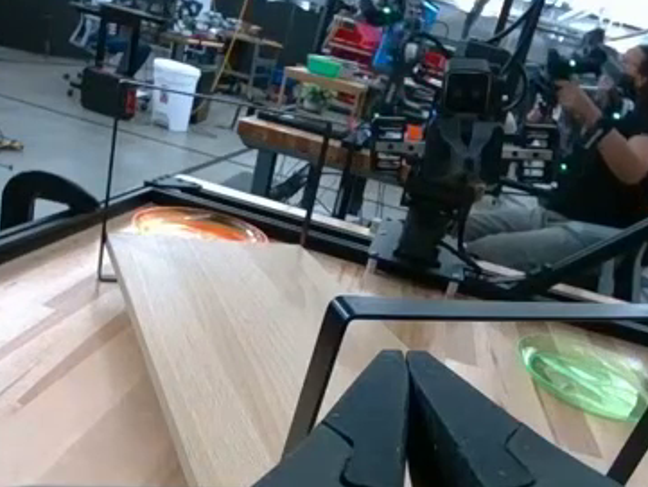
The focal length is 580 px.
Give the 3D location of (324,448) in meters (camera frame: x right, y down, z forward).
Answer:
(0.000, 0.024, 0.066)

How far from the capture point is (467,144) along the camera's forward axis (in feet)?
1.913

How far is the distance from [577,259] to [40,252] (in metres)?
0.600

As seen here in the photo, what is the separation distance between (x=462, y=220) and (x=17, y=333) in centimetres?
50.0

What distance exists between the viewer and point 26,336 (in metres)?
0.435

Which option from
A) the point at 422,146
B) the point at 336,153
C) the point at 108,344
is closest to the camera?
the point at 108,344

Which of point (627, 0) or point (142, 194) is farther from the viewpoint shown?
point (627, 0)

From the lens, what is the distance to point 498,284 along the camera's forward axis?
0.718 metres

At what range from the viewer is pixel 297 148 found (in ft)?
5.608

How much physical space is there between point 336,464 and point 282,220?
76.1 centimetres

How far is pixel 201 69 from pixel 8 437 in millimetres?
4694

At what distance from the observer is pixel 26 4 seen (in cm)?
489.2

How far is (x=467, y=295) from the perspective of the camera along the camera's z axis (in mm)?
726

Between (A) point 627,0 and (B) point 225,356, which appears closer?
(B) point 225,356

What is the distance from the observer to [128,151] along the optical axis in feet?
13.794

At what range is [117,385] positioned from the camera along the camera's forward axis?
40.5cm

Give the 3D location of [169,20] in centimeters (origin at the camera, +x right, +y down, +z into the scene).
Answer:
(-117.0, -169.2, 460.2)

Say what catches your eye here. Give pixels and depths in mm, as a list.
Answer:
- shelf (248,324): 435 mm
